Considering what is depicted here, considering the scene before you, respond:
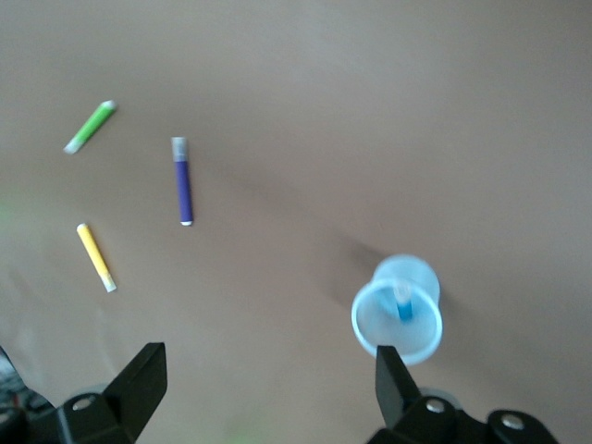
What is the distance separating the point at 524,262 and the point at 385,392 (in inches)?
13.23

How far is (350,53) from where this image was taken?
41.6 centimetres

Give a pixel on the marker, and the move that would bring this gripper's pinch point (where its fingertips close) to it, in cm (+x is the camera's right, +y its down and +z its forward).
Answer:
(403, 305), offset (14.1, 4.1, 27.5)

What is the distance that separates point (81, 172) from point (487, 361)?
0.690 meters

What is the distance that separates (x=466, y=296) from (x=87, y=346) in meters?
0.716

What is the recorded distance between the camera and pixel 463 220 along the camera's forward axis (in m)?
0.405

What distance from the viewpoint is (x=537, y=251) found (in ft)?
1.255

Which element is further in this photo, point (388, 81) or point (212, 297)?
point (212, 297)

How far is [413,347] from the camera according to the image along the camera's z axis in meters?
0.376

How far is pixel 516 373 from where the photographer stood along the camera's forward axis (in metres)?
0.416

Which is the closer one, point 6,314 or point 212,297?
point 212,297

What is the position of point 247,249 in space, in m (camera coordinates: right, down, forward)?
(-0.074, 0.038, 0.526)

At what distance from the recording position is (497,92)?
1.209 ft

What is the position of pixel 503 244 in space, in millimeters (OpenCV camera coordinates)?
(228, 24, 394)

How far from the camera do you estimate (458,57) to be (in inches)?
14.78

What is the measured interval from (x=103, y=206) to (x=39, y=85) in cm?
24.2

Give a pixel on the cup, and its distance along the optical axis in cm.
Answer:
(416,343), 38.0 cm

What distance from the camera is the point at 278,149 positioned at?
474mm

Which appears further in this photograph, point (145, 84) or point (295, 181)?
point (145, 84)
